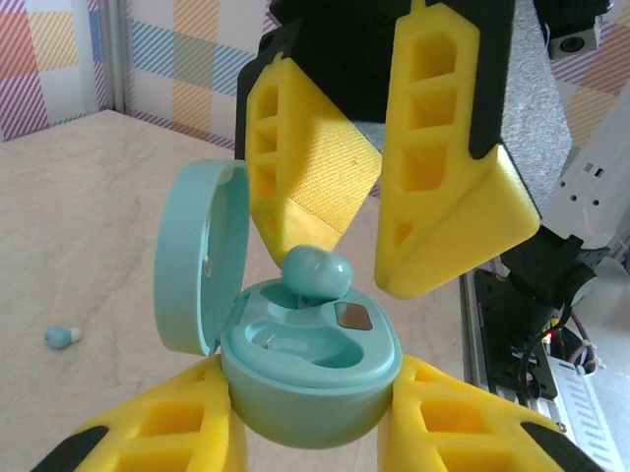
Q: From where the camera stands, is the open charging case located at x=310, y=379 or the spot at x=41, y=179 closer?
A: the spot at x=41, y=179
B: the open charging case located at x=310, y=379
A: B: the open charging case located at x=310, y=379
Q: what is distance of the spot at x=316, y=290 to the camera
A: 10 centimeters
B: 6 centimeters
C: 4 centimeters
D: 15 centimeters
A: A: 10 centimeters
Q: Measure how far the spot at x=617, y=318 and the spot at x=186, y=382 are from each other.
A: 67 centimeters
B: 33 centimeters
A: A: 67 centimeters
